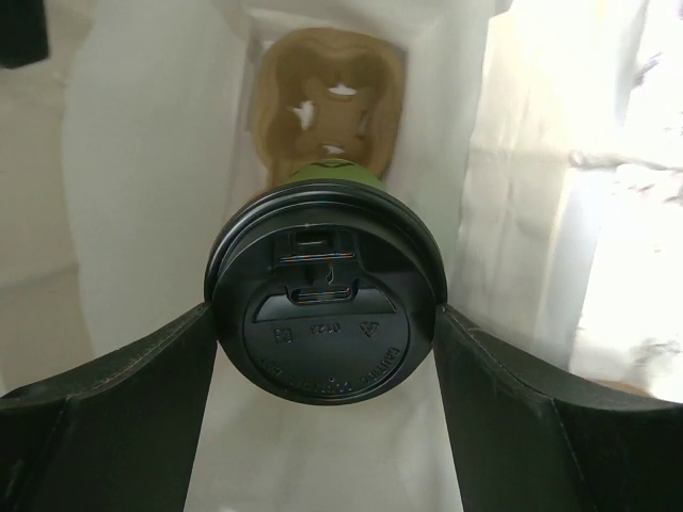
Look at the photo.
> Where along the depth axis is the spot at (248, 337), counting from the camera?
It's roughly 14.0 cm from the lens.
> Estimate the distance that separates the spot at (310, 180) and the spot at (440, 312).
That's roughly 6.0 cm.
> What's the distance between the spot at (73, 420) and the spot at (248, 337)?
Best guess: 7.5 cm.
